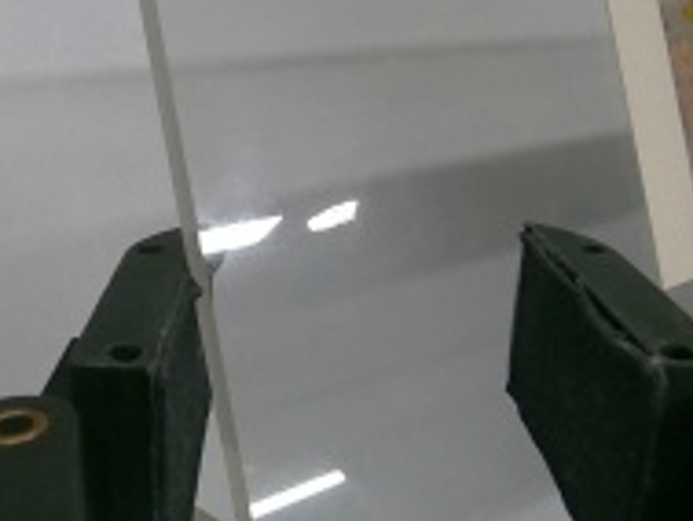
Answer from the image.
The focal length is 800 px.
Q: Straight-line distance, point (320, 313) to point (111, 240), in cm? A rough figure will do.
A: roughly 5 centimeters
Q: Straight-line distance, point (38, 243) to point (60, 126), in cm? A rough figure will do.
A: roughly 4 centimeters
Q: Straight-line distance, point (126, 20) to point (97, 78), in cm? A rough figure will do.
A: roughly 3 centimeters
Q: Say the depth of point (126, 20). (in cm) A rough figure will do.
A: roughly 24 centimeters
Q: Say the depth of point (342, 412). (in cm) A rough figure will do.
A: roughly 17 centimeters
Q: For point (38, 243) and point (97, 78), whose distance to the camera is larger?
A: point (97, 78)
Q: How far is point (60, 126) from where the picture was taken, in cm? A rough figure will do.
A: roughly 21 centimeters
Q: How far from the camera would you say point (320, 313) is, in cm? A rough figure will do.
A: roughly 18 centimeters
